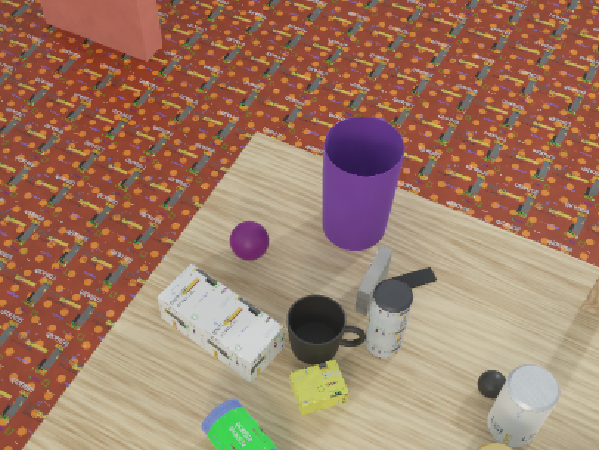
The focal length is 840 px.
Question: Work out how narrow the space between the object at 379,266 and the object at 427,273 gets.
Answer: 0.8 cm.

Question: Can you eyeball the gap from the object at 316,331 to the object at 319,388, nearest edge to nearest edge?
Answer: 0.9 cm.

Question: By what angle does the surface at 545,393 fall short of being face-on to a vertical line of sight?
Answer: 0°.

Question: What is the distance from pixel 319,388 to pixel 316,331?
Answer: 10.8 cm.

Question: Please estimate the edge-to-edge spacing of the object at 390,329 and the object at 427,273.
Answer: 6.5 cm.

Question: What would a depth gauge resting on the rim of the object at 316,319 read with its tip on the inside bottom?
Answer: 6.3 cm.

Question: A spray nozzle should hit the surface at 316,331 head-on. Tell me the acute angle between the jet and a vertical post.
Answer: 1°.

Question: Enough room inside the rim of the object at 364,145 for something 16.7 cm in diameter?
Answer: No.

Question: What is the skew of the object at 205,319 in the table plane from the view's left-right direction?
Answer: 37°.

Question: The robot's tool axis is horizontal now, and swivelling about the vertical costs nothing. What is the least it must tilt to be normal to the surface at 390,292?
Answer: 90°.

